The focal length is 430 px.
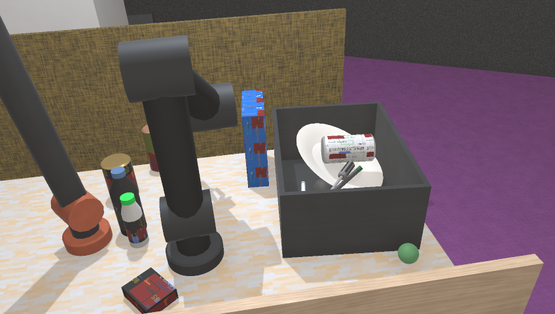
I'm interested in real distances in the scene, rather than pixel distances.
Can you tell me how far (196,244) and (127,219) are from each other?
169mm

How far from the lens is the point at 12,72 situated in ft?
2.399

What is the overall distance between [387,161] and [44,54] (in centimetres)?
111.5

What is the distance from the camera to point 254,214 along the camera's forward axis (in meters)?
1.056

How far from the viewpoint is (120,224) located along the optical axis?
3.251 feet

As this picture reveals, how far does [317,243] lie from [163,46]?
1.679 feet

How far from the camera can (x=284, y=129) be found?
120.2 centimetres

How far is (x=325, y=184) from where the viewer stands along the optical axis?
1027 millimetres

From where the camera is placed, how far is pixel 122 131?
1.545 meters

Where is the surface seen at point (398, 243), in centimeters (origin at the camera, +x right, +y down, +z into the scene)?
(26.2, 18.7, 92.1)

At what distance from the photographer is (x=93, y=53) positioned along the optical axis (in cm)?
138.8

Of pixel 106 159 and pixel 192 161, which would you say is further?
pixel 106 159

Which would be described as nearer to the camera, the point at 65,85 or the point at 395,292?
the point at 395,292

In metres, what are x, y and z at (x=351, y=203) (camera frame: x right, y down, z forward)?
(0.149, 0.092, 0.855)

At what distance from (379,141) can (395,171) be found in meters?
0.150

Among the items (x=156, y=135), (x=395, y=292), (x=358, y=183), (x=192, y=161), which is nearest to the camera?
(x=395, y=292)

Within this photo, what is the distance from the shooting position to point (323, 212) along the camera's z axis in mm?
865
